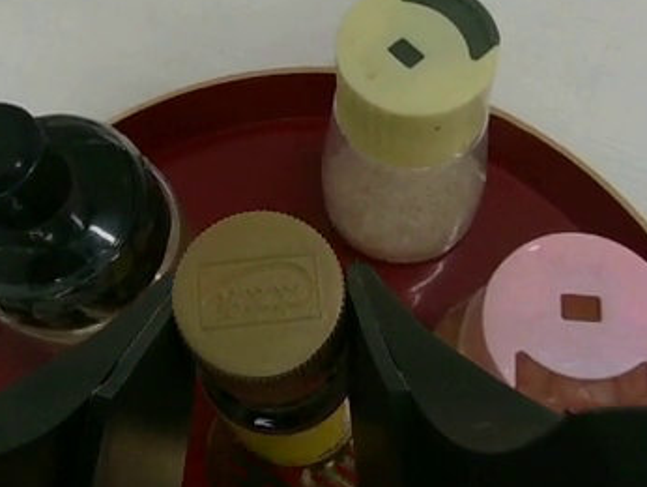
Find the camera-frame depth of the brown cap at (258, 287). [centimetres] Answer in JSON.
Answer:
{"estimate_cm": 12.4}
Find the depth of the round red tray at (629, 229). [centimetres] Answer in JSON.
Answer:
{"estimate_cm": 27.7}
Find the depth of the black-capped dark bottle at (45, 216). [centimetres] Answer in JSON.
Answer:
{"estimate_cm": 17.9}
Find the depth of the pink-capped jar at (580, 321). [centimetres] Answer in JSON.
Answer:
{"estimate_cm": 17.7}
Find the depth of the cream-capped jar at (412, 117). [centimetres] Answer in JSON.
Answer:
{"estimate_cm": 19.9}
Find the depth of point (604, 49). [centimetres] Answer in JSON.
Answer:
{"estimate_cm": 32.8}
